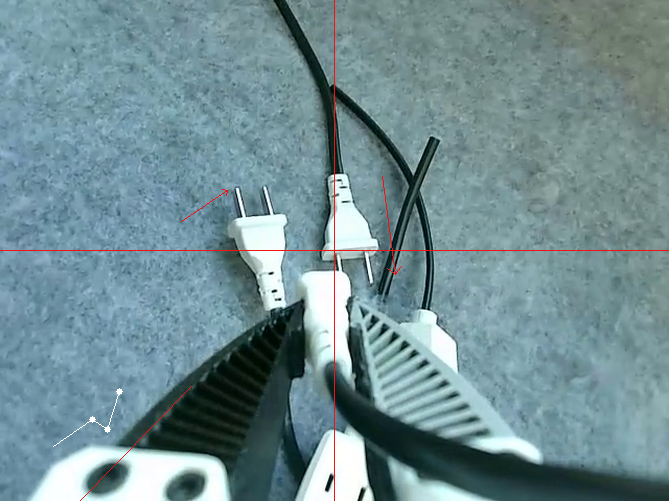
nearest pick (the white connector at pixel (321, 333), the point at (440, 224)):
the white connector at pixel (321, 333)
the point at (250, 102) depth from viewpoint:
23 cm
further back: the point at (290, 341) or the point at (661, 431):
the point at (661, 431)
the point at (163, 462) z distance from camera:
7 cm
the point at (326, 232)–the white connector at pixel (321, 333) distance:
10 cm
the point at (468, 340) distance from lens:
22 cm
